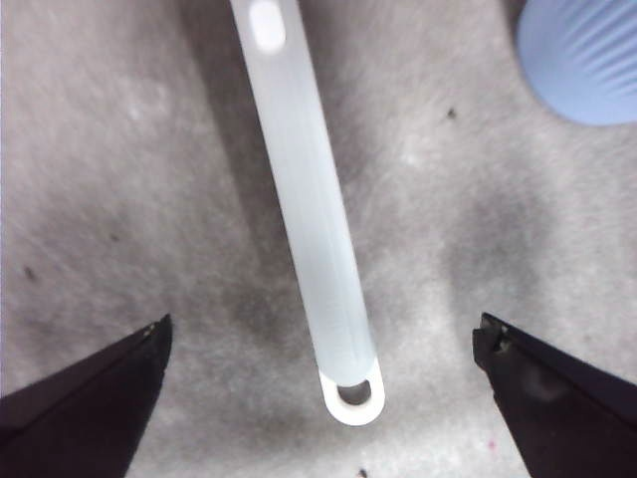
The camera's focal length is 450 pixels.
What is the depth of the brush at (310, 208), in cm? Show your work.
Real size ≈ 1.9 cm
Opposite edges: (282, 216), (342, 201)
Size in the image = √((342 - 282)² + (216 - 201)²) = 62 px
Distance = focal length × real size / size in the image = 450 × 1.9 / 62 = 13.8 cm
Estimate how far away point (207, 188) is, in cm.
14.7
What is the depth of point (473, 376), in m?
0.150
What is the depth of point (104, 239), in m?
0.145
